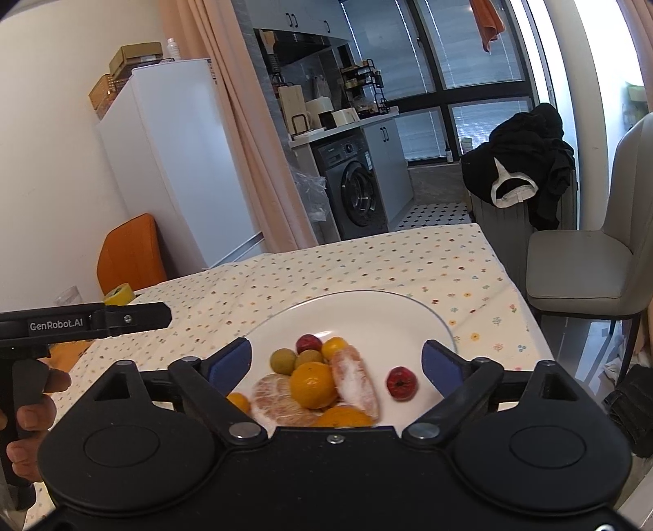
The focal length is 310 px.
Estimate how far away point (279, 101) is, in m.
1.54
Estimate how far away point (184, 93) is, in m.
0.94
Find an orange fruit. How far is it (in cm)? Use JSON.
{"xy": [311, 380], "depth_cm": 21.9}
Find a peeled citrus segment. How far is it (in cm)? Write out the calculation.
Location: (352, 380)
Endpoints: (338, 391), (371, 380)
Size in pixels = sqrt((371 - 338)^2 + (391 - 380)^2) = 35 px
Actual size ≈ 2.4 cm
Depth = focal length * actual size / size in pixels = 310 * 2.4 / 35 = 21.3 cm
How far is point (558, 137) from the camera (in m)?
0.80
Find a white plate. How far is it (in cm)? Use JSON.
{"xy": [388, 327], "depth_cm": 27.2}
